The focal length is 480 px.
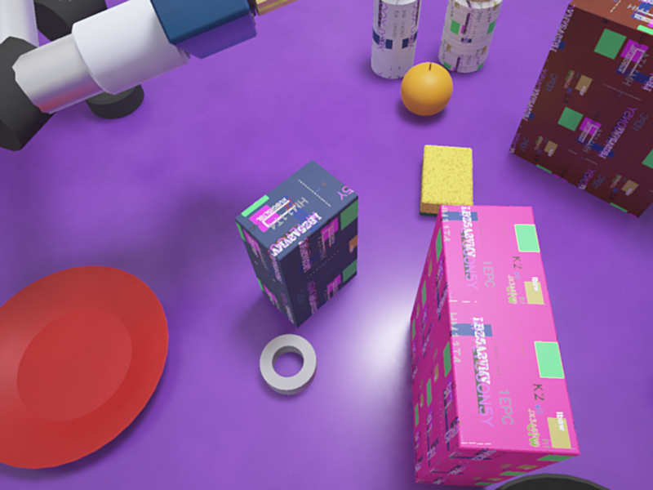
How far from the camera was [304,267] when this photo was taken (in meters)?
0.427

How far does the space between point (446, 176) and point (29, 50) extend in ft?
1.396

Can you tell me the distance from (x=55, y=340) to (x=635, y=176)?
2.133 ft

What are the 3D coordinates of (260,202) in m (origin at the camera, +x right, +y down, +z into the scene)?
(-0.057, -0.037, 0.414)

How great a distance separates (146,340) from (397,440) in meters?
0.272

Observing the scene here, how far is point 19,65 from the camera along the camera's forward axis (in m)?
0.360

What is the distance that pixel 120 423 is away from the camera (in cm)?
45.1

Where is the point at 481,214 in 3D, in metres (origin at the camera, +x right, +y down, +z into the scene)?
(0.105, -0.021, 0.327)

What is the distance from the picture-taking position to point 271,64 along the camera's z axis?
731mm

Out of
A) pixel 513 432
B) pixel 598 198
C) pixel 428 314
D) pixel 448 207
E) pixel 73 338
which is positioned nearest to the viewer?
pixel 513 432

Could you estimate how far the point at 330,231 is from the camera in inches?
16.47

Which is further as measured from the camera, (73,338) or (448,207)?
(73,338)

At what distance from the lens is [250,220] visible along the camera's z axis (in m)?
0.405

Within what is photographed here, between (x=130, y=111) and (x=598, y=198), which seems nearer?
(x=598, y=198)

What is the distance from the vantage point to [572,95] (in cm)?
50.9

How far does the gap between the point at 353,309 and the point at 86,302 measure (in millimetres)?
295

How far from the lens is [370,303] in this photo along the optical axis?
52.3 cm
